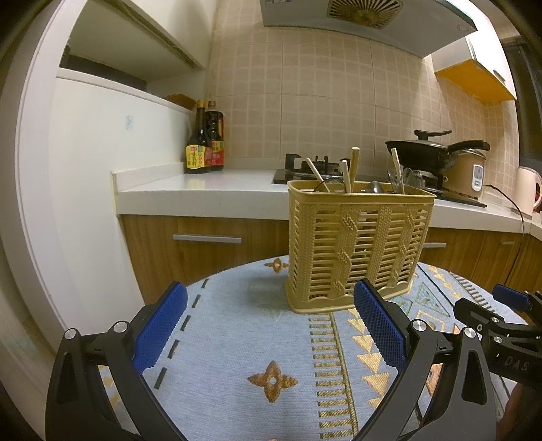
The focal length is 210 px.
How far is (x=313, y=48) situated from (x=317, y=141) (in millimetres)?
492

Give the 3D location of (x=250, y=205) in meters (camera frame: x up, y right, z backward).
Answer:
(0.033, -0.036, -0.359)

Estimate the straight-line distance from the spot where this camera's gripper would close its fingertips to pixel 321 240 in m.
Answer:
0.090

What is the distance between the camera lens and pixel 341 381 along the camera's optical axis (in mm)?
143

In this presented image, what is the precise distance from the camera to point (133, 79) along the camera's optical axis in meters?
0.644

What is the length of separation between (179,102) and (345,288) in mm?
826

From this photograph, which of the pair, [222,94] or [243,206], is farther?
[222,94]

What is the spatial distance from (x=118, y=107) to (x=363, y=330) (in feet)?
1.985

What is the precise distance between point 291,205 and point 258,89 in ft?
2.726

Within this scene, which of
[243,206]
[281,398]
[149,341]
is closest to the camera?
[149,341]

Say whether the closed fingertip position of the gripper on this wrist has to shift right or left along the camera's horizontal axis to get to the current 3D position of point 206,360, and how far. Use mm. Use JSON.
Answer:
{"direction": "left", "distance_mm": 63}

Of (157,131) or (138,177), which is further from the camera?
(157,131)

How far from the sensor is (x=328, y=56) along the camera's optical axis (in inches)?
28.50

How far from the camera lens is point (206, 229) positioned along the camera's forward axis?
0.388 m

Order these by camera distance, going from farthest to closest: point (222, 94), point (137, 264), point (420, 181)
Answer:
point (222, 94), point (137, 264), point (420, 181)

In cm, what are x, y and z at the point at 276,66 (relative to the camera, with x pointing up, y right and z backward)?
(72.6, 2.4, -75.9)

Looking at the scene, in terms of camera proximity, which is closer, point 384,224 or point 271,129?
point 384,224

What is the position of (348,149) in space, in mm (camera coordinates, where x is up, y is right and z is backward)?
(346, 359, -871)

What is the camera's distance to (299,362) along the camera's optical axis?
169mm

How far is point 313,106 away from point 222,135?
429 mm

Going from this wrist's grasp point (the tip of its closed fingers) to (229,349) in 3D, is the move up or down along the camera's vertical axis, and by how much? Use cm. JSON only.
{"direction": "down", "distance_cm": 9.3}

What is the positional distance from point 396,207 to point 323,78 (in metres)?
0.878

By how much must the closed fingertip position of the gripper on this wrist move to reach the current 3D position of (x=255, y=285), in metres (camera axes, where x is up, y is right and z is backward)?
(-0.052, -0.022, -0.159)

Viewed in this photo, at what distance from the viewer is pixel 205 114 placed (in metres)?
0.703

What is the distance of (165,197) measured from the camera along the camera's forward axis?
362mm

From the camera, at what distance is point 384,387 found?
125 mm

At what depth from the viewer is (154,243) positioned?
0.408 meters
